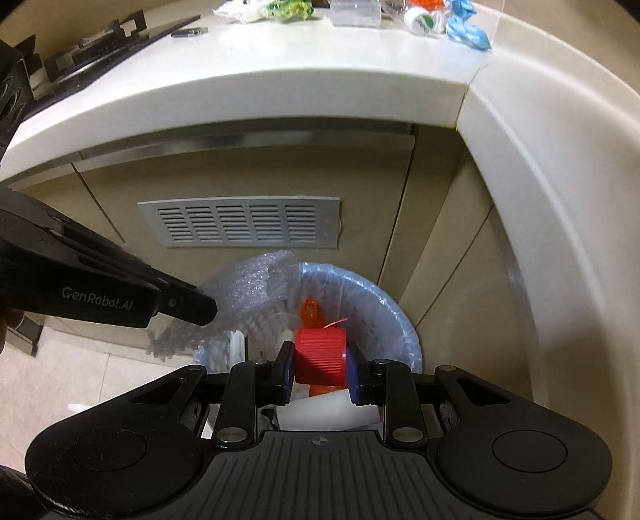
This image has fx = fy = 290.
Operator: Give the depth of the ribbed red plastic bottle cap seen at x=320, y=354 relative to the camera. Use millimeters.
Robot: 137
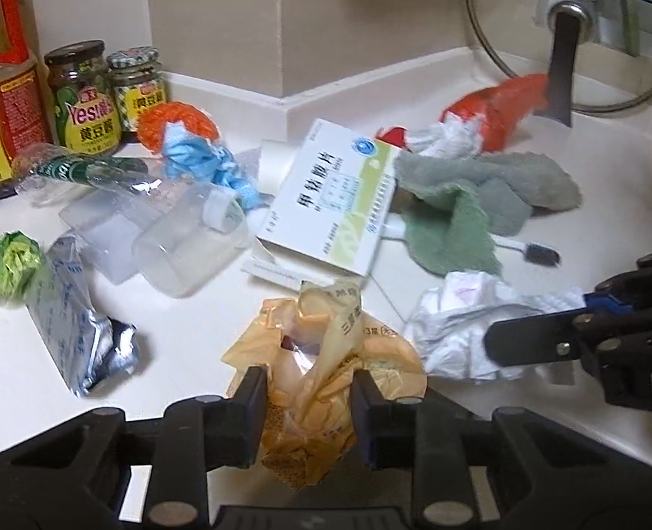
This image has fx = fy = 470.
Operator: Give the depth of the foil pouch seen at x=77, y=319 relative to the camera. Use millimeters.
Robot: 228
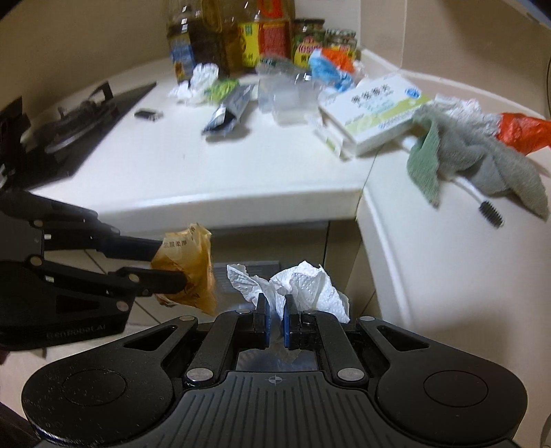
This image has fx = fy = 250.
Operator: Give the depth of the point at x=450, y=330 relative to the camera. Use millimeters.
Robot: 127
